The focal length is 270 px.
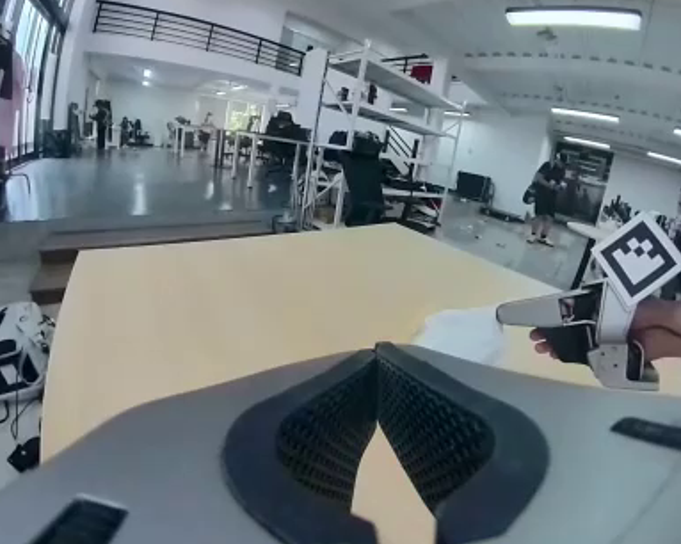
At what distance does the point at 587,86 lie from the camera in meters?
2.443

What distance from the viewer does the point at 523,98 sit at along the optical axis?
3.705m

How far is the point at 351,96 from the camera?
2.157m

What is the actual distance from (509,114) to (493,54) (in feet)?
5.837

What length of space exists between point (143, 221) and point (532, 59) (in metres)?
4.773

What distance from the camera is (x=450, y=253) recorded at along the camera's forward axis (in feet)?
2.705

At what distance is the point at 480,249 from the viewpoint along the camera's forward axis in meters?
3.264

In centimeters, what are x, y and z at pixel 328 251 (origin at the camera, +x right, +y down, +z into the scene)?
(-3.3, -5.2, 69.4)

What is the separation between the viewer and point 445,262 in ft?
2.455

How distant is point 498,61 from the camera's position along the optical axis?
2658mm

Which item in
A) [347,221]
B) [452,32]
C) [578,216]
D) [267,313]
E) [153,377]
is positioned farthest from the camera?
[578,216]

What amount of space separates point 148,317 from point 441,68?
427.1 cm

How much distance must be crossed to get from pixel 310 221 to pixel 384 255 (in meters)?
2.034

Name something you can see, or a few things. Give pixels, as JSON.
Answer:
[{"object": "tissue", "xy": [484, 333]}]

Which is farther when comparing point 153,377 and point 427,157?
point 427,157

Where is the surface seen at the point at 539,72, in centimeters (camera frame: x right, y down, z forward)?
(293.7, -286.8, 262.3)

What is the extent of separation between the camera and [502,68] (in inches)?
105.99

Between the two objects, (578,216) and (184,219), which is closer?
(184,219)
